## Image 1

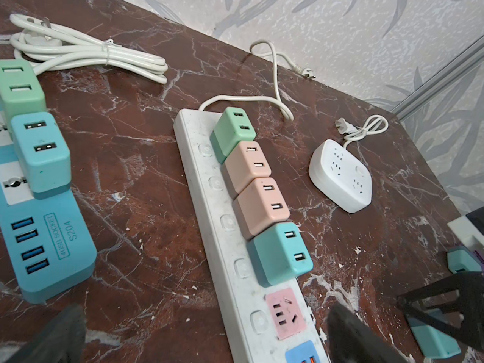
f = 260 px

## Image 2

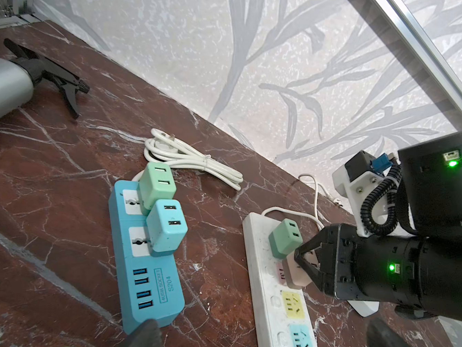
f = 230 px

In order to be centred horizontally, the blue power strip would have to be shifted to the right.
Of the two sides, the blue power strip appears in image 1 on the left.
